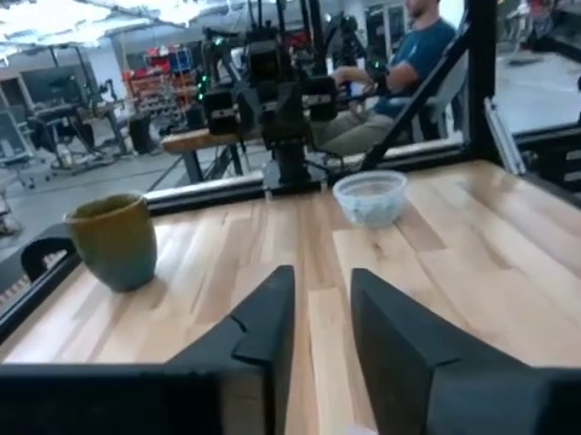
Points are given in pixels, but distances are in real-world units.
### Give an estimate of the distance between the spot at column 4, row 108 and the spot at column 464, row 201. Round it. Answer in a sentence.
The straight-line distance between the spot at column 4, row 108 and the spot at column 464, row 201 is 5.66 m.

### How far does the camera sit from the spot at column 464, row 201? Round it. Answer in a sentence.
The spot at column 464, row 201 appears at a camera distance of 0.59 m.

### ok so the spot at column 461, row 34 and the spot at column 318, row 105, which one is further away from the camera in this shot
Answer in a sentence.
In this photo, of the spot at column 461, row 34 and the spot at column 318, row 105, the more distant one is the spot at column 461, row 34.

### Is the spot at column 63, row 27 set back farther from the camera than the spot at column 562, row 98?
yes

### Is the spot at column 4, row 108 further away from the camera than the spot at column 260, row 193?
yes

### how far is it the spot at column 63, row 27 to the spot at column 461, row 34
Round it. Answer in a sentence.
The distance of the spot at column 63, row 27 from the spot at column 461, row 34 is about 5.17 m.

